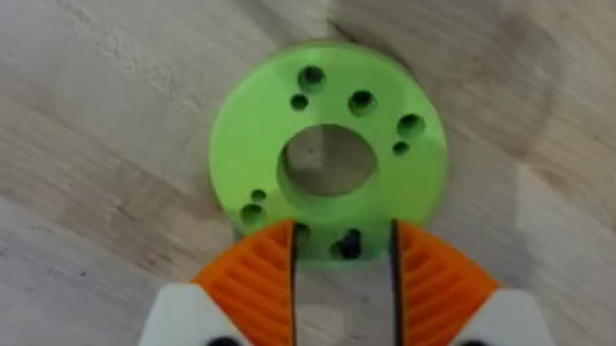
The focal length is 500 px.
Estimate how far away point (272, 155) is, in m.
0.183
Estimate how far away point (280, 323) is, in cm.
15.8
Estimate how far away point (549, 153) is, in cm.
20.7
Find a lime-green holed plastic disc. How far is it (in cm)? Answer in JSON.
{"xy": [328, 81], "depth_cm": 17.1}
